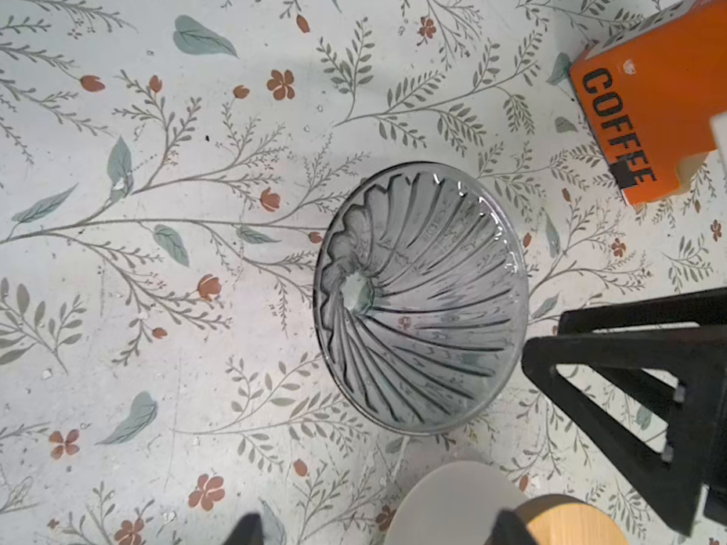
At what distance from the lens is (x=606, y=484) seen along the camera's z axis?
0.389m

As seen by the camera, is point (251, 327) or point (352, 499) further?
point (352, 499)

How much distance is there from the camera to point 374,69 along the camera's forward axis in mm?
313

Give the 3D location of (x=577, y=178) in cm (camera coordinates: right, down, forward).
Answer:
(16.0, -6.6, 38.6)

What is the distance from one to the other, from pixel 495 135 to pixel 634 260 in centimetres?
15.7

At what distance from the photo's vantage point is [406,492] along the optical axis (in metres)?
0.316

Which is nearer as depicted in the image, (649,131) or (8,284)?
(8,284)

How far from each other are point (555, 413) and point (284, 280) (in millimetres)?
214

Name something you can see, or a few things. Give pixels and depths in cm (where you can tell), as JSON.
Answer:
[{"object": "box", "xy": [674, 91], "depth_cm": 33.2}, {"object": "dripper", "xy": [421, 302]}, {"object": "wooden ring", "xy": [583, 528]}]

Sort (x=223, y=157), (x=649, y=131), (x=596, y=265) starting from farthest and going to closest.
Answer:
1. (x=596, y=265)
2. (x=649, y=131)
3. (x=223, y=157)

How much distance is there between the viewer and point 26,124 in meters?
0.236

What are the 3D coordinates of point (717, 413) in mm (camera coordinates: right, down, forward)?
(115, 42, 170)

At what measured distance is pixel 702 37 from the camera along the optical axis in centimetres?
30.4

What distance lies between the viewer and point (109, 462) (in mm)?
249

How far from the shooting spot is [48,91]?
0.239m

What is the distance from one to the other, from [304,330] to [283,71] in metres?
0.134

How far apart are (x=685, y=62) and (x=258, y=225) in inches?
10.89

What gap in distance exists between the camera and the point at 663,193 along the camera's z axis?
0.380 metres
